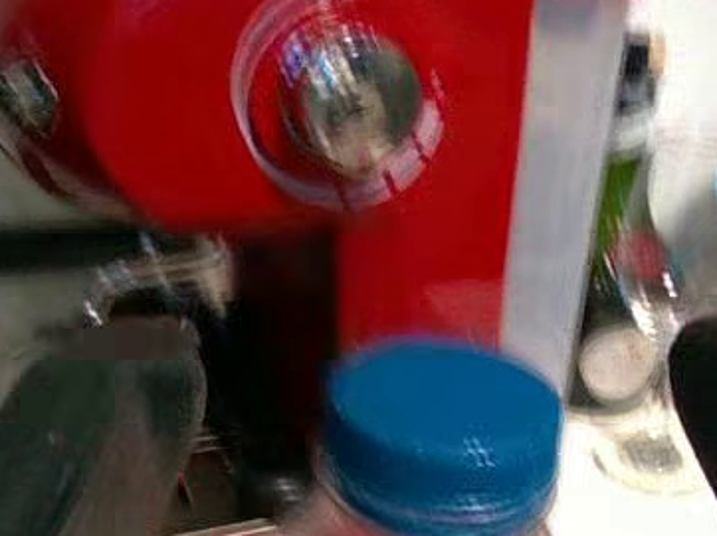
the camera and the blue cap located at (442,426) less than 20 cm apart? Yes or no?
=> Yes
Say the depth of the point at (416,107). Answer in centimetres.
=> About 27.5 cm.
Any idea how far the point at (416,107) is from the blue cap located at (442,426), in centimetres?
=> Roughly 18.8 cm.
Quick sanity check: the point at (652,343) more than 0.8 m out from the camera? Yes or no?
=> No
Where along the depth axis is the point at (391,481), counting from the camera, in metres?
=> Roughly 0.101 m.
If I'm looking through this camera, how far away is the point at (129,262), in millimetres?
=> Its depth is about 361 mm.
